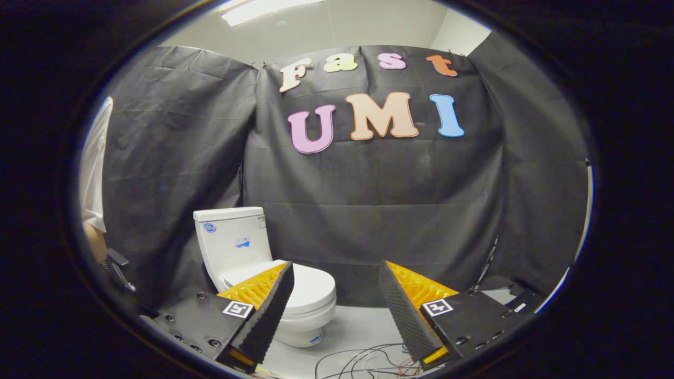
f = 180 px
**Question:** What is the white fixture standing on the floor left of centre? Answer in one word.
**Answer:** Toilet

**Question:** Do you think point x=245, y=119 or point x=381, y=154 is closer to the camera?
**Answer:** Point x=381, y=154.

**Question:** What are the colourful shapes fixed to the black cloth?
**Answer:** They are letters of the alphabet.

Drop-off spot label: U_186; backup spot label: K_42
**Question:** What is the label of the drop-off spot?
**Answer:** The drop-off spot's label is U_186.

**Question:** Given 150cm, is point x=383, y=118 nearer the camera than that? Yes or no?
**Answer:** Yes.

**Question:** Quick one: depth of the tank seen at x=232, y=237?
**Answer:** ~64.3cm.

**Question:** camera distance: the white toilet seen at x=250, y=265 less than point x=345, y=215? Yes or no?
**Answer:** Yes.

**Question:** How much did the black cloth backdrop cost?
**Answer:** The photo can't show what the black cloth cost, so I can't tell.

